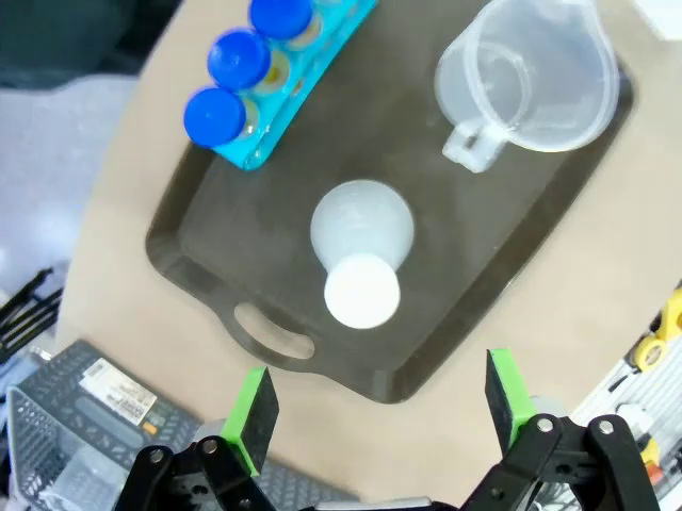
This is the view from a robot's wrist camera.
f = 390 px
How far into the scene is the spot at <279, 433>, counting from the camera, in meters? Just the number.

0.416

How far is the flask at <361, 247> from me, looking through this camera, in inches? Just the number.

8.5

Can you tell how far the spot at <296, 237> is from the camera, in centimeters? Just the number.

33.2

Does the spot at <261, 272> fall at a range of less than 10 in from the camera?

No.

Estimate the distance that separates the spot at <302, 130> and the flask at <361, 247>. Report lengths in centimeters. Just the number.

13.7

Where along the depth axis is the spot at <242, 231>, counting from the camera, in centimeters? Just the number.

33.3

